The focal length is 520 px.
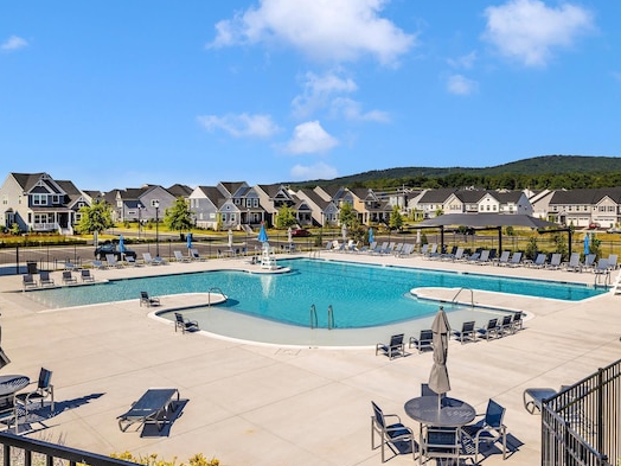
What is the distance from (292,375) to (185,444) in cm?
394

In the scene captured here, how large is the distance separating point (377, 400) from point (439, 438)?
94.7 inches

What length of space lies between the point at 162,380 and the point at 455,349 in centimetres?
791

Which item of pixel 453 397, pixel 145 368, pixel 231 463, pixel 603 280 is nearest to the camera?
pixel 231 463

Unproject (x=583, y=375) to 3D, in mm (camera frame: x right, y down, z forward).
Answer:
(6381, 3320, 12140)

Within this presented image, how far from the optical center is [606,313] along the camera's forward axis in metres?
19.1

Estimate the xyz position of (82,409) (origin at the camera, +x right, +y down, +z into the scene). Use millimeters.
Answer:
(-4475, 3464, 10389)

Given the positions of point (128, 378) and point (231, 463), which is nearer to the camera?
point (231, 463)

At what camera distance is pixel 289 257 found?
3965 cm

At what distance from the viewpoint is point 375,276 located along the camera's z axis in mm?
31546

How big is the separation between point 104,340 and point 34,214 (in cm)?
6296

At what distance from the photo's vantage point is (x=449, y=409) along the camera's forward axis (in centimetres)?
870

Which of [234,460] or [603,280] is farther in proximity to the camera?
[603,280]

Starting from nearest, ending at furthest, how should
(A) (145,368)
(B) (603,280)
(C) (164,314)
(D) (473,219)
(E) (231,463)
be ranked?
(E) (231,463), (A) (145,368), (C) (164,314), (B) (603,280), (D) (473,219)

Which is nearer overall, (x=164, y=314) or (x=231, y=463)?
(x=231, y=463)

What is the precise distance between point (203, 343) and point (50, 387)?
223 inches

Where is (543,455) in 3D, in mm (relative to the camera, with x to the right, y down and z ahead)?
(2633, 2517, 5912)

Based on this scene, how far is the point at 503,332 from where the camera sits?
16126 millimetres

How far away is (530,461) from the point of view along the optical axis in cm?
809

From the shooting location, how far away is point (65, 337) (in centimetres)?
1627

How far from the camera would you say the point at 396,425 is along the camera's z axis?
874cm

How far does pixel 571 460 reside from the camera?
5228 millimetres

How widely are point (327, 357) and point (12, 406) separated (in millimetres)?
7276
